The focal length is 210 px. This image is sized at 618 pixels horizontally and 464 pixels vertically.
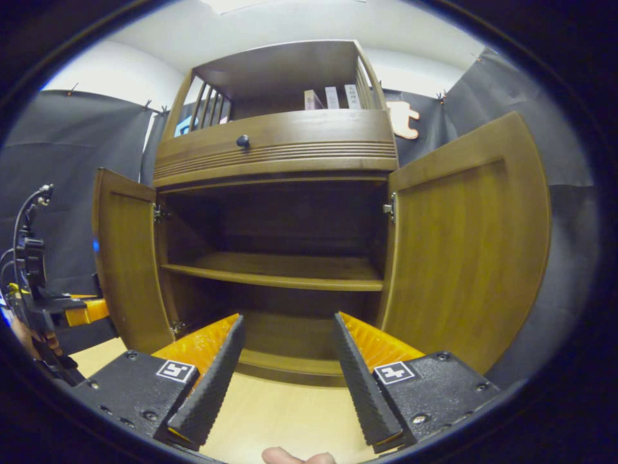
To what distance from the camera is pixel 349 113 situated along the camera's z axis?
0.352 m

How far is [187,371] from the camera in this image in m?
0.057

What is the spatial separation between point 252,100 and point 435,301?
1.062 meters

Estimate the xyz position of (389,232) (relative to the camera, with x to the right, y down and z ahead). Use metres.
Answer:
(0.156, 0.001, 0.378)

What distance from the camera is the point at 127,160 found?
82.4cm

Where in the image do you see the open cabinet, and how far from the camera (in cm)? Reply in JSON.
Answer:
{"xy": [275, 151], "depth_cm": 36.9}

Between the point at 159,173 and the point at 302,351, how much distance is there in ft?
2.408

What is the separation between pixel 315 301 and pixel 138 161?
1297 millimetres

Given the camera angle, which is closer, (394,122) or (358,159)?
(358,159)

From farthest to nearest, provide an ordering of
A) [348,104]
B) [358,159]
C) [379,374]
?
[348,104], [358,159], [379,374]

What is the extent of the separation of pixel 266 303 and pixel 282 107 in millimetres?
964

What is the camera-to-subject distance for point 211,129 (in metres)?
0.386

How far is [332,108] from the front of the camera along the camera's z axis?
23.82 inches

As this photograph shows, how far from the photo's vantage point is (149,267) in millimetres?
389

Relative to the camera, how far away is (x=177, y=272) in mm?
442

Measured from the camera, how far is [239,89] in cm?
66.6

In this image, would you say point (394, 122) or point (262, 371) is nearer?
point (262, 371)

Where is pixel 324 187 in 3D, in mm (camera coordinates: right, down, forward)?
(38, -118, 472)
